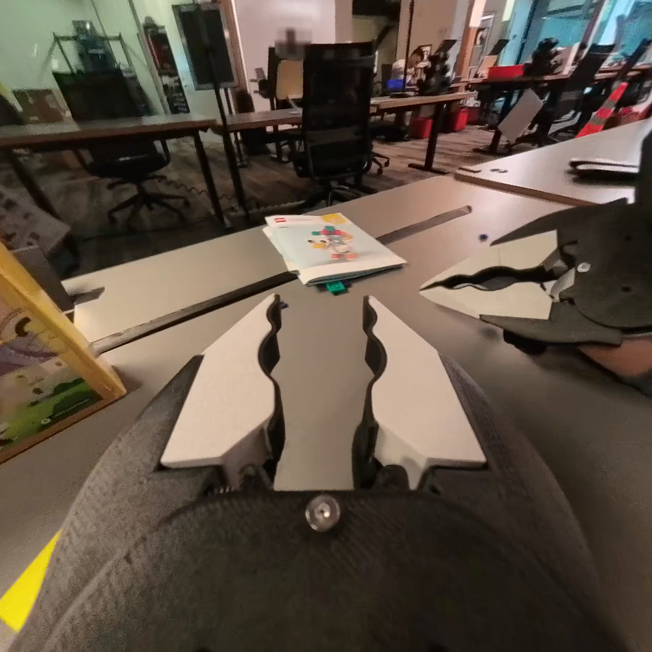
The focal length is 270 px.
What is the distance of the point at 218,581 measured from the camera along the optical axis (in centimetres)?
4.2

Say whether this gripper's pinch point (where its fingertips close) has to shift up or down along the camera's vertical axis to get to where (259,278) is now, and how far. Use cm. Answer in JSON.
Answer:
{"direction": "up", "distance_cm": 4.1}

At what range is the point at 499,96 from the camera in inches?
148.69

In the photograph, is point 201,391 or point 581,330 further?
point 581,330

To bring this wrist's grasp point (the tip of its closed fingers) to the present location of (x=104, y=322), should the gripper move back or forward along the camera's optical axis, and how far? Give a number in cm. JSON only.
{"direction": "forward", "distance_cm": 12.3}

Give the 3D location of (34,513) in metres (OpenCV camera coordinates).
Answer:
(-0.161, 0.104, 0.151)

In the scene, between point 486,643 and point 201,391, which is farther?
point 201,391

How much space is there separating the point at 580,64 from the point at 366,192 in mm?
2711

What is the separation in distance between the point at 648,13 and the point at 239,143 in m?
6.257

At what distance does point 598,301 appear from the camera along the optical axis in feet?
0.508

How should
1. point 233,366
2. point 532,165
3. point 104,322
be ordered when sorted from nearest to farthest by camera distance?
point 233,366, point 104,322, point 532,165

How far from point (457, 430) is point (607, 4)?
7673 millimetres

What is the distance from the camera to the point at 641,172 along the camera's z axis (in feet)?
0.333

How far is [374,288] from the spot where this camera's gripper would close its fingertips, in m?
0.155

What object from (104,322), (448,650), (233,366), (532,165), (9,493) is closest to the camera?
(448,650)

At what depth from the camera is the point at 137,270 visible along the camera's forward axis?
351 millimetres

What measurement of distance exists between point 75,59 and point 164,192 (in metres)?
3.202

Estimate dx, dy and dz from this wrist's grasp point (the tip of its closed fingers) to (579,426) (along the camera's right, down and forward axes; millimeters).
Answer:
(161, 79, 22)

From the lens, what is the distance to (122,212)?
8.401ft

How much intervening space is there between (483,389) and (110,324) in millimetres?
339

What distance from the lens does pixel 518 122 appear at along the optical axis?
3.248m

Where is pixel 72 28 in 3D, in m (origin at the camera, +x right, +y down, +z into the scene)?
(-3.444, -4.049, 3.717)

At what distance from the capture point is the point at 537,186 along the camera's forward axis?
50.1cm

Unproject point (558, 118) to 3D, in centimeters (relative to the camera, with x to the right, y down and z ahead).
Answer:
(278.4, -249.1, 327.6)

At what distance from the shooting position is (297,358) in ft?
0.747

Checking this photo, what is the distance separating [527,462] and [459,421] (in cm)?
1.6

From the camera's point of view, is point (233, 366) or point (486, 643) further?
point (233, 366)
